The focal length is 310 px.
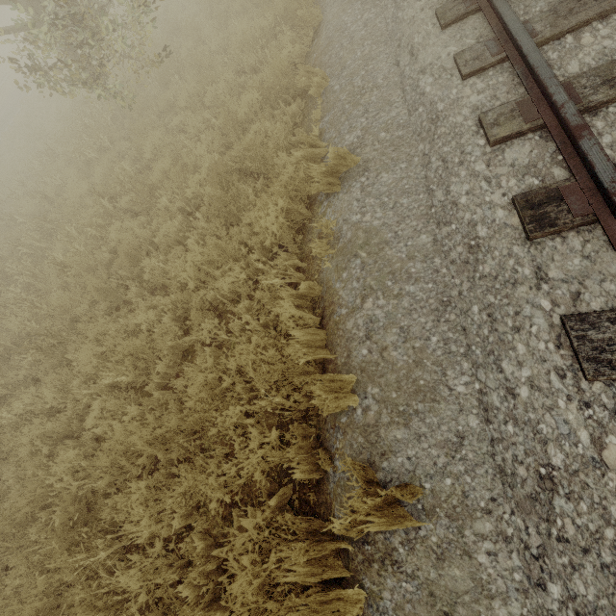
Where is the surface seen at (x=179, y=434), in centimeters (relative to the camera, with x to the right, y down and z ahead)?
(-155, 153, 372)

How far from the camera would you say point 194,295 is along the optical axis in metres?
4.39

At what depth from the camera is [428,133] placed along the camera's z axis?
324 cm

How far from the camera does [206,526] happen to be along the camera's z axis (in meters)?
3.27

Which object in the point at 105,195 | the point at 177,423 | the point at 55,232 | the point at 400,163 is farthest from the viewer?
the point at 55,232

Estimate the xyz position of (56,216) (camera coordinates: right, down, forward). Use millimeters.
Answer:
(-6279, -2293, 7684)

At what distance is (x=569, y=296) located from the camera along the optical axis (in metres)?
2.04

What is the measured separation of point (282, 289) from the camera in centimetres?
359

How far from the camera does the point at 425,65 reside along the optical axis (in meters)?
3.58

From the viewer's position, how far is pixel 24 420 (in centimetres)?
526

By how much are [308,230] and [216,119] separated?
4.34m

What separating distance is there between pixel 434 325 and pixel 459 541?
144 cm

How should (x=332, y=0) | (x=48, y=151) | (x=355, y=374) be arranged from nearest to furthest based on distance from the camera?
(x=355, y=374), (x=332, y=0), (x=48, y=151)

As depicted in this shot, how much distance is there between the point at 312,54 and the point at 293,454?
6.74 m

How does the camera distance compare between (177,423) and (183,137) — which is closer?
(177,423)

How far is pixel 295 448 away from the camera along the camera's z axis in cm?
280

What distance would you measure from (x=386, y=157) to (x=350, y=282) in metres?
1.56

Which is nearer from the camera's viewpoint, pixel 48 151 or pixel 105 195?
pixel 105 195

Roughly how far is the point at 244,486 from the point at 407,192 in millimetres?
3516

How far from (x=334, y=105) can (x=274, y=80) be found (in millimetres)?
1802

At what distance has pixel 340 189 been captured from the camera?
368cm

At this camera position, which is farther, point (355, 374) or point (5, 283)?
point (5, 283)

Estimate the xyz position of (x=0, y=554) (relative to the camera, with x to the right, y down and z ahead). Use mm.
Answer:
(-4181, 3357, 4188)
